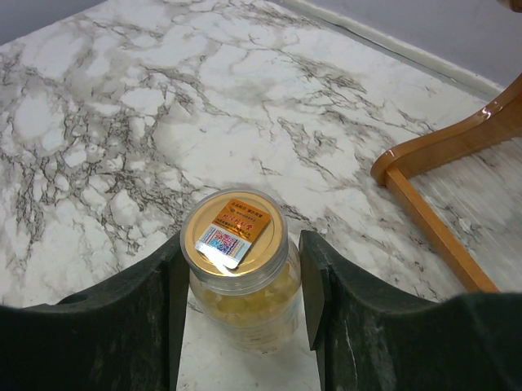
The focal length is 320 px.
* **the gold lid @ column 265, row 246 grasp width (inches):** 1.5
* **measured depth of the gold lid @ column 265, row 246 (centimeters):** 11.1
